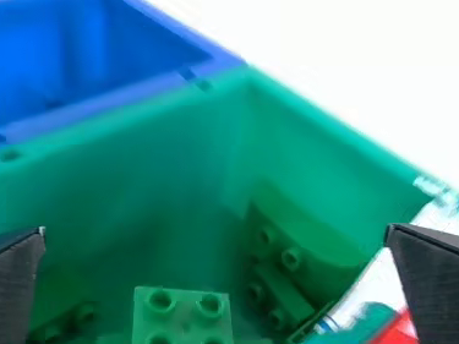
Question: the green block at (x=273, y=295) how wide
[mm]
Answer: 17 millimetres

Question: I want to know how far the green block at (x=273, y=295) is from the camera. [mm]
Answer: 194 millimetres

